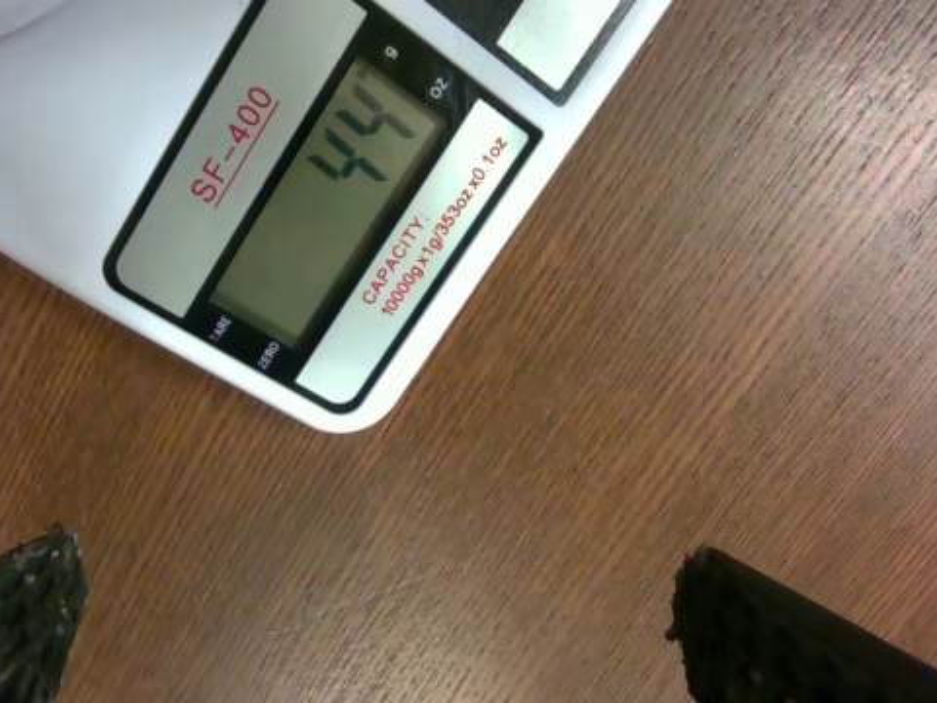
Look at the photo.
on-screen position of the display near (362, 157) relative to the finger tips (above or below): above
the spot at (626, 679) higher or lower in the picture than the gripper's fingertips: lower
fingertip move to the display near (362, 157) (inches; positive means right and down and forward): (-0.2, -2.1, 2.0)
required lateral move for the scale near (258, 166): left
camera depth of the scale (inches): 4.5
